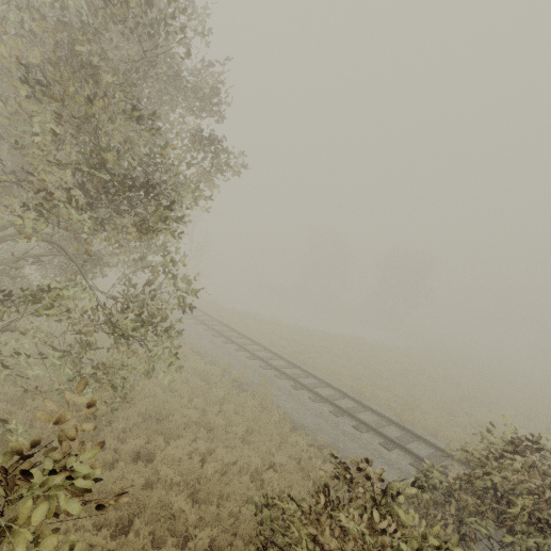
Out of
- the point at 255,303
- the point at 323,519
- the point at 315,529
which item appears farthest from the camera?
the point at 255,303

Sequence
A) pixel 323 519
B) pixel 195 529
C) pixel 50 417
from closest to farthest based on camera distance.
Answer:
1. pixel 50 417
2. pixel 323 519
3. pixel 195 529

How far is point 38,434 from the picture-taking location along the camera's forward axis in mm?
7207

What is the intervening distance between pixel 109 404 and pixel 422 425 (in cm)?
1165

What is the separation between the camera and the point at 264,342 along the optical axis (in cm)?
2110

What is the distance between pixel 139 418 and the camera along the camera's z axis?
9.31 metres

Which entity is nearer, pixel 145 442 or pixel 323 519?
pixel 323 519

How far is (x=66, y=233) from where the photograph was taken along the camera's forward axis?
9173mm

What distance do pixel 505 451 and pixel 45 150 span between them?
9212 millimetres

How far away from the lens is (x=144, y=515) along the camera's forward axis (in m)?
6.12

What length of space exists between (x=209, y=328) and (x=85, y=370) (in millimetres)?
11591

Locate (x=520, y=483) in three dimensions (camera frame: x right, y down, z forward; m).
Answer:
(4.06, 3.47, 5.98)

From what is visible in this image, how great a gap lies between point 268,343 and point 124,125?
17830 mm

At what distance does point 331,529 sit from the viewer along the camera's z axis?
4772 mm

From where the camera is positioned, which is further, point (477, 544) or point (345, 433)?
point (345, 433)

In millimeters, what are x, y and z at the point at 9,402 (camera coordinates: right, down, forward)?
(-6884, 3270, 8256)

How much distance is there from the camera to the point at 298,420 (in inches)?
456

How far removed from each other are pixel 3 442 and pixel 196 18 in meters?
9.68

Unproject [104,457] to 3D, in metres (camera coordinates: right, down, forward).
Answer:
(-3.80, 4.05, 7.26)

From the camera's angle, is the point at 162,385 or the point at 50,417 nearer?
the point at 50,417
